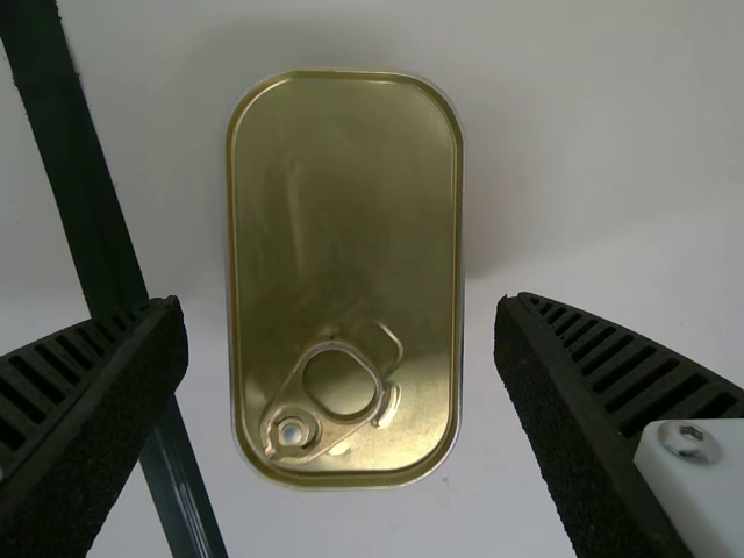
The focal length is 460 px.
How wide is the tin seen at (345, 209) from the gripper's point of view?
5.6 centimetres
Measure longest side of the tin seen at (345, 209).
10.1 centimetres
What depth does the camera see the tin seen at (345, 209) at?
10.8 centimetres
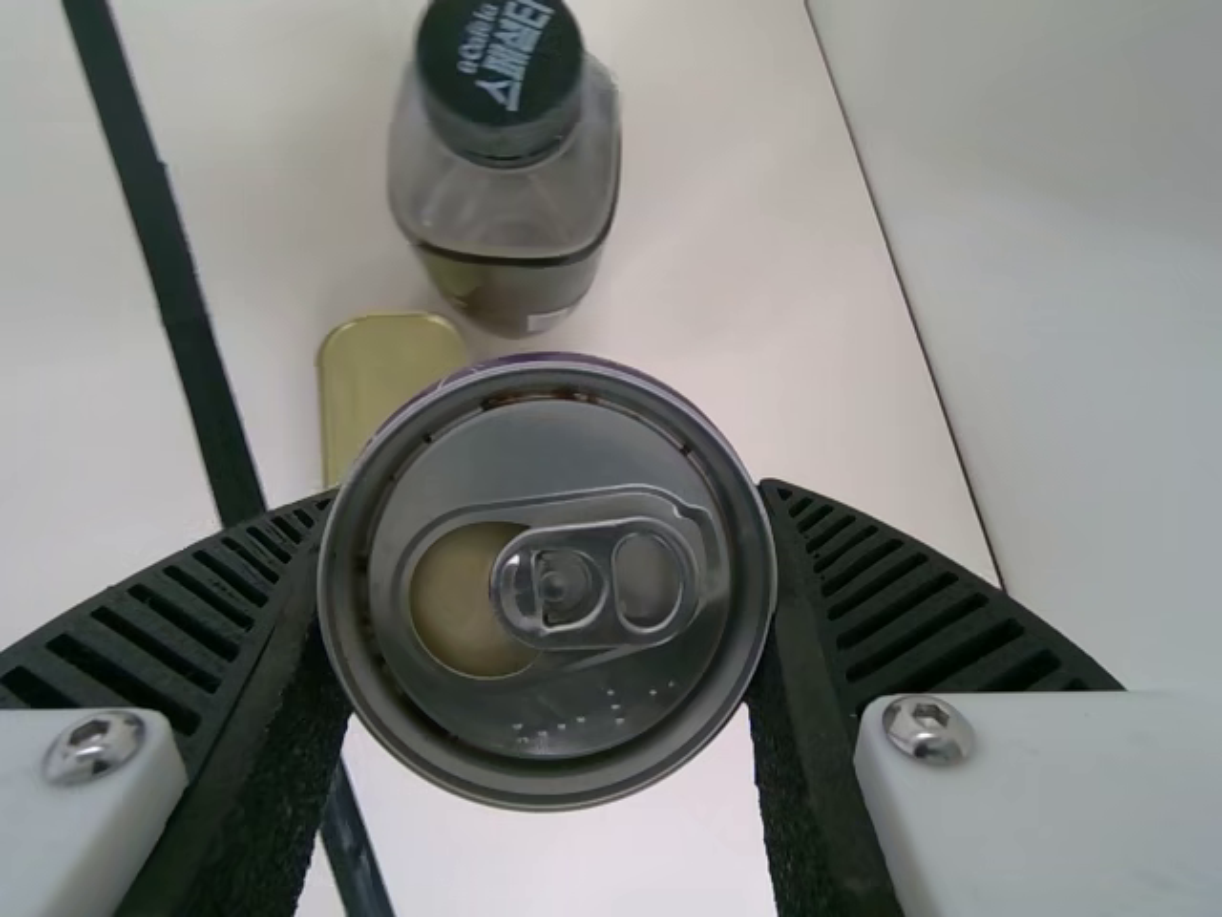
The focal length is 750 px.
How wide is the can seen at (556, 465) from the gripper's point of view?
5.5 centimetres
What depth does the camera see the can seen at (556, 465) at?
9.2 centimetres
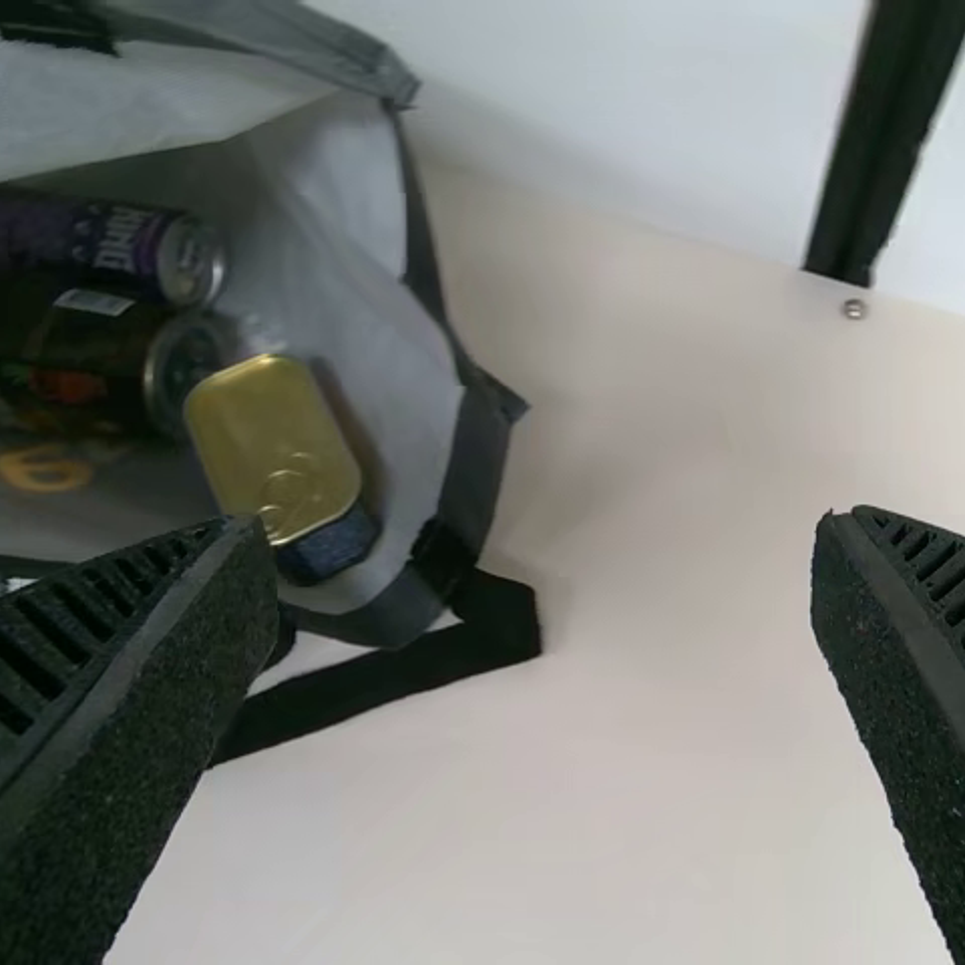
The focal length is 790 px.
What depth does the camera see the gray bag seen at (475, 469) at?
32.6 centimetres
